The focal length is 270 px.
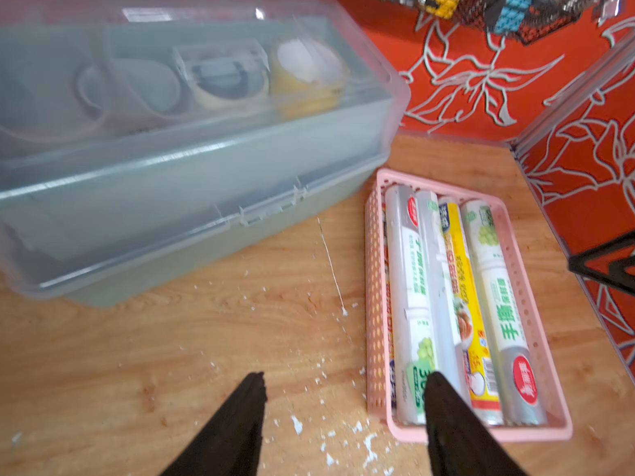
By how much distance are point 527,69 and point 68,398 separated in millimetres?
927

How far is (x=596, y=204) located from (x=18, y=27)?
0.949m

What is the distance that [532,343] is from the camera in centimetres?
38.8

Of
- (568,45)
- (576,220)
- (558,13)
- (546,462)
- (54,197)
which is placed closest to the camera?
(54,197)

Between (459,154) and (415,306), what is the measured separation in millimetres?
453

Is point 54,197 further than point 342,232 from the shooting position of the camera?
No

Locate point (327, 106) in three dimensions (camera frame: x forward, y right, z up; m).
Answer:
(0.279, 0.012, 0.128)

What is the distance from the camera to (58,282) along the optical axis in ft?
0.795

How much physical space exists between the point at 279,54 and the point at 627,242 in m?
0.408

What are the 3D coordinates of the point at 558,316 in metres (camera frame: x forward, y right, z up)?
(0.499, 0.470, -0.144)

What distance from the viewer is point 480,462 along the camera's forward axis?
5.8cm

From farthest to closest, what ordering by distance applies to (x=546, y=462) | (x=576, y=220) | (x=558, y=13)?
(x=576, y=220) > (x=546, y=462) > (x=558, y=13)

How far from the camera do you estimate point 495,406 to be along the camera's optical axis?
0.323m

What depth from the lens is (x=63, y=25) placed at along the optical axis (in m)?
0.230

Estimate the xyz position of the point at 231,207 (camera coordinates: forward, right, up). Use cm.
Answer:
(30.1, -9.0, 3.1)

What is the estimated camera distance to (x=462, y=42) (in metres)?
0.504

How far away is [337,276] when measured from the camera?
16.88 inches

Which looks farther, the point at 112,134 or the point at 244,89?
the point at 244,89

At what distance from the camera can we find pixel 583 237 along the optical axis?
60.5cm

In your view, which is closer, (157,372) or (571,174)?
(157,372)

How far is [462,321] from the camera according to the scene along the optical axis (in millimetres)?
370

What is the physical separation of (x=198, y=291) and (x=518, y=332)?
451mm

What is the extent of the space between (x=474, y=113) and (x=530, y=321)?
0.503 m
